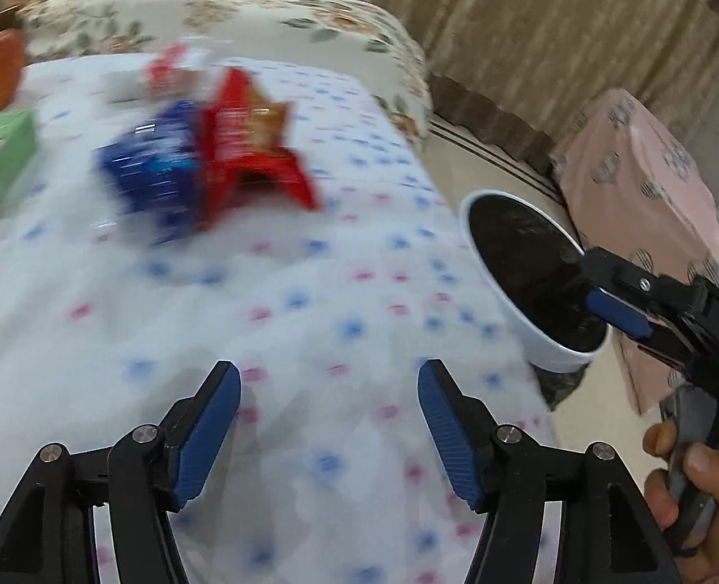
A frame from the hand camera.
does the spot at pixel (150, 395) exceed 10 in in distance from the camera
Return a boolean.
False
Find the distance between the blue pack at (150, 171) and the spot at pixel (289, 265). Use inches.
3.1 in
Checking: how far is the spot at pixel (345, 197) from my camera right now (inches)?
8.1 in
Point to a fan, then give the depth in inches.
The camera can't see the fan from here.
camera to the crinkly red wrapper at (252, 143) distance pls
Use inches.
6.1 in
